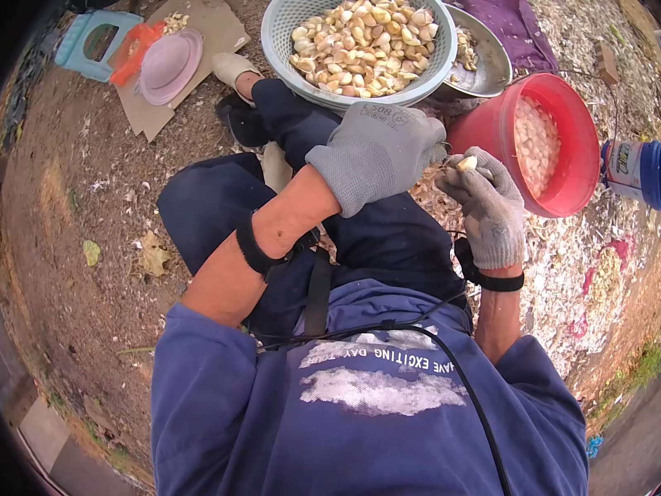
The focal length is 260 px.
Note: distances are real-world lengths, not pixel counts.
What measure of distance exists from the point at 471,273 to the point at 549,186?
42.7 cm

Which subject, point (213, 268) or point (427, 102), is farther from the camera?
point (427, 102)

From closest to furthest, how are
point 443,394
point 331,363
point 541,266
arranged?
point 443,394
point 331,363
point 541,266

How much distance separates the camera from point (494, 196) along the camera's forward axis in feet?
0.811

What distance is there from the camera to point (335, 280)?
39.8 centimetres

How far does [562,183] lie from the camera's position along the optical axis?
1.383 ft

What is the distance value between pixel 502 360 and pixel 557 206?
15.81 inches

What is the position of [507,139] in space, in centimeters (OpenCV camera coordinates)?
(30.8, -19.8, 34.1)

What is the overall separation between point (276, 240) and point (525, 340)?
35.8 centimetres

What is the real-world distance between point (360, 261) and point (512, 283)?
0.765ft

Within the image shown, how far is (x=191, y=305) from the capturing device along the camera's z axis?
25.0 centimetres

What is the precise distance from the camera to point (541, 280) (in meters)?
0.782

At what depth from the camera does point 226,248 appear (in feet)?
0.783

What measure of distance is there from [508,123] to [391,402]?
1.524ft

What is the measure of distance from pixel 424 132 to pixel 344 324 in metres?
0.280

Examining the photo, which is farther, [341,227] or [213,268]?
[341,227]

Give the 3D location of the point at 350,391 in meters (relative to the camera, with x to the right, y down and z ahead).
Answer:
(0.014, 0.118, 0.186)

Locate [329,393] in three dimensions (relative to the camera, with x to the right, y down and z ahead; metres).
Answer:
(-0.003, 0.118, 0.183)

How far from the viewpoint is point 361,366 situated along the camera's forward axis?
0.217m

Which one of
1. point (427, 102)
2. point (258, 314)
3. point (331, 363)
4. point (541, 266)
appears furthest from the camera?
point (541, 266)

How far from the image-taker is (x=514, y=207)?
0.799 feet

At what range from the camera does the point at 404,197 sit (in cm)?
40.6
